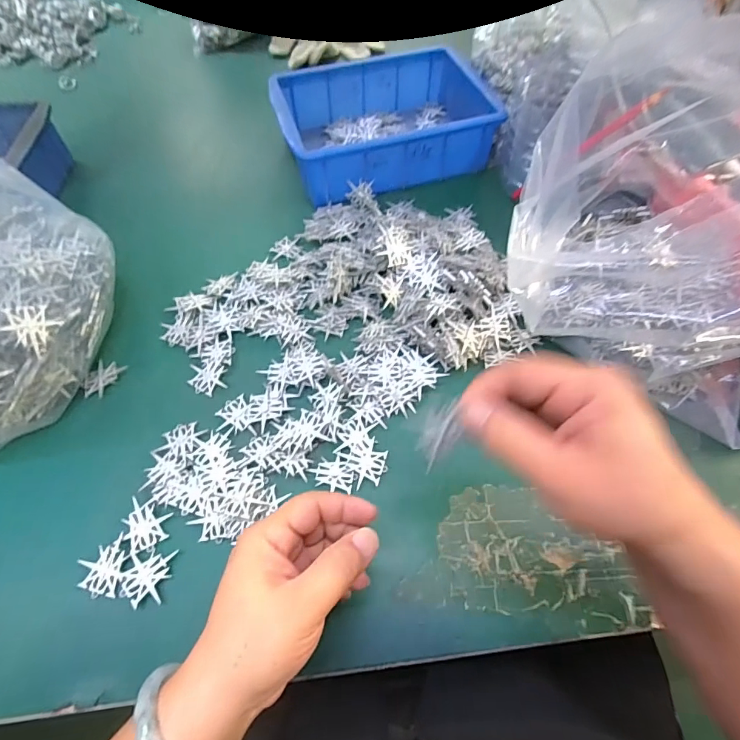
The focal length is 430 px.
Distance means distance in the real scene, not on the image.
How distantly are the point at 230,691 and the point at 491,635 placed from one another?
170 mm

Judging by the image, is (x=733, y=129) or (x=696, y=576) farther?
(x=733, y=129)

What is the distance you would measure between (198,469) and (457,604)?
0.21 m

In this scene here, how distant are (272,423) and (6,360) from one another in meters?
0.20

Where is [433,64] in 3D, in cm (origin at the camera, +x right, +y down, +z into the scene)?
(8.4, -40.0, 55.8)

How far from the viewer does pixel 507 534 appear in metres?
0.31

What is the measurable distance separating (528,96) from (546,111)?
27 millimetres

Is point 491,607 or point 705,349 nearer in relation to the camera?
point 491,607

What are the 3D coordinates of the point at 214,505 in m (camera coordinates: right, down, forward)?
(-0.116, 0.101, 0.317)

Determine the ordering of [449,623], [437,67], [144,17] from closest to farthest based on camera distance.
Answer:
[449,623]
[437,67]
[144,17]

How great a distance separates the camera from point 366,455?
1.110 feet

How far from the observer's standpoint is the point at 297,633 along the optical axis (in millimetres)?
203

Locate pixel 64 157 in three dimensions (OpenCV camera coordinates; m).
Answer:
(-0.379, -0.264, 0.528)

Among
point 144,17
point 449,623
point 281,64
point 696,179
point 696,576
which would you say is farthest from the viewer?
point 144,17

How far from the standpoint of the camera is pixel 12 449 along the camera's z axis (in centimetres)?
35.0

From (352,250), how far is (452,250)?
101mm

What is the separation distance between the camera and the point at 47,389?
0.35 m

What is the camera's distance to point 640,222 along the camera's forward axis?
40.1cm

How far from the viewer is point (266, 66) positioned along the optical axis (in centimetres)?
66.8

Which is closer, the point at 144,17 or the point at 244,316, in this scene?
the point at 244,316

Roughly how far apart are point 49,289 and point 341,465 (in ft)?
0.89

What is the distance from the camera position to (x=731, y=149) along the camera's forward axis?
1.261 feet

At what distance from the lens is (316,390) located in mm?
365
